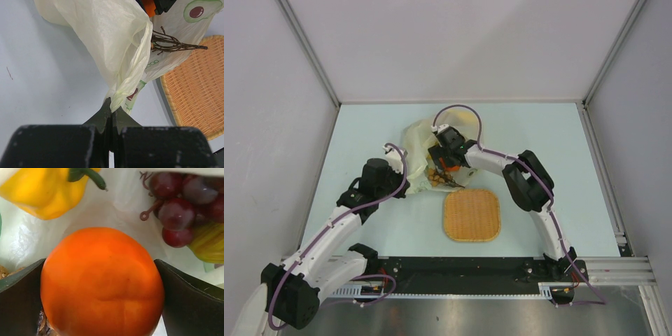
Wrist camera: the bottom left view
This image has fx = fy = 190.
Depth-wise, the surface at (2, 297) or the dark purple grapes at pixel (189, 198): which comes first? surface at (2, 297)
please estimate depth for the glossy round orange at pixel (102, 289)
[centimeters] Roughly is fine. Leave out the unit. 10
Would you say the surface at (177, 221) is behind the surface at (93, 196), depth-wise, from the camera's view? Nope.
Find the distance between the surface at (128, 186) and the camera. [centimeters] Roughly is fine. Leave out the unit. 14
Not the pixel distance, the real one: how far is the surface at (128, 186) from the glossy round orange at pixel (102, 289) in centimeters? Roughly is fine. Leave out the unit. 8
